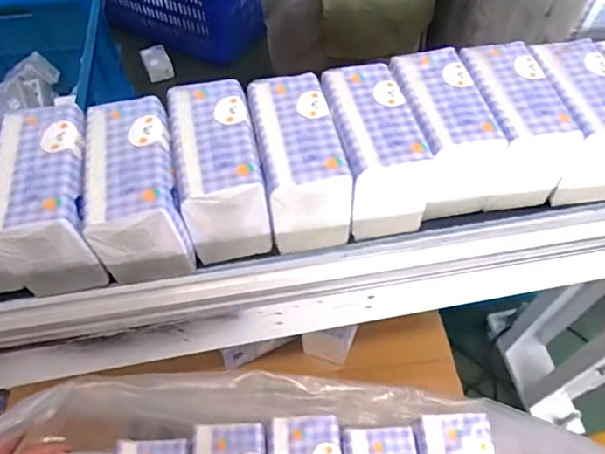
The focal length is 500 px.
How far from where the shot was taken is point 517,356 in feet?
3.836

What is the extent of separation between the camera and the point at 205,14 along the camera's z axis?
167.2cm

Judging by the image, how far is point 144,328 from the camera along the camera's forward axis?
15.24 inches

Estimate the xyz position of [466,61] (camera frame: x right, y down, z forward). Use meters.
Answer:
(0.143, -0.145, 0.433)

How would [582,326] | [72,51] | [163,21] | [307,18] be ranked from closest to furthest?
[307,18]
[582,326]
[72,51]
[163,21]

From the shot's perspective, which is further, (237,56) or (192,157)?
(237,56)

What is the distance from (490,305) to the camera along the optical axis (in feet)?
4.087

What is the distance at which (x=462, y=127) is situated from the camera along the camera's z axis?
14.96 inches

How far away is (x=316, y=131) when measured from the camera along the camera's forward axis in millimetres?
377

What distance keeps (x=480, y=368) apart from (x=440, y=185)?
97.9 centimetres

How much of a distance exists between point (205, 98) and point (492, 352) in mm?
1086

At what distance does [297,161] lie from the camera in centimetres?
36.2

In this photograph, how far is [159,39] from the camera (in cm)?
182.2

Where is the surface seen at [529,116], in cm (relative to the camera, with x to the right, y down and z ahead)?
(17.7, -8.6, 38.6)

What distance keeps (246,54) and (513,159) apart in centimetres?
157.9

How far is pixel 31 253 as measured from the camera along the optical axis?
1.138 ft

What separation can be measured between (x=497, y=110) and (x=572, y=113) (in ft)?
0.188

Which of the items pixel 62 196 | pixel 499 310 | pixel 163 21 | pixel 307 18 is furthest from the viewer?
pixel 163 21

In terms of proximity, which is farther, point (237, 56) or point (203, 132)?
point (237, 56)

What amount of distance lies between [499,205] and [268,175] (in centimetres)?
21.7

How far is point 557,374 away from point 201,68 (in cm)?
155.4

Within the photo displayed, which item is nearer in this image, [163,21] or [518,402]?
[518,402]

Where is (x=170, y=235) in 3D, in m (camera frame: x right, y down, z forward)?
(-0.094, 0.006, 0.353)
